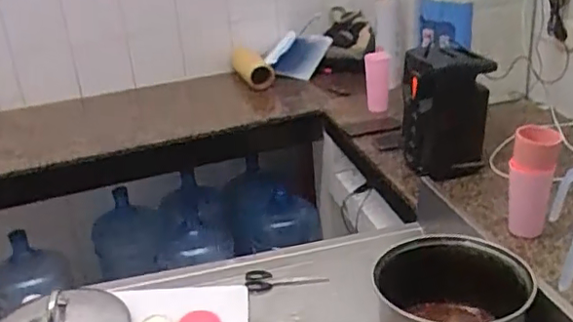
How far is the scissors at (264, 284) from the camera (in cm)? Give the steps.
Edge pixels: (245, 280), (329, 280)
Real size parallel to the image plane ≈ 15.8 cm
Size in the image = 329 - 245 = 84 px
Focal length ≈ 590 px
Distance from the camera = focal length × real size / size in the image = 590 × 15.8 / 84 = 111.0 cm
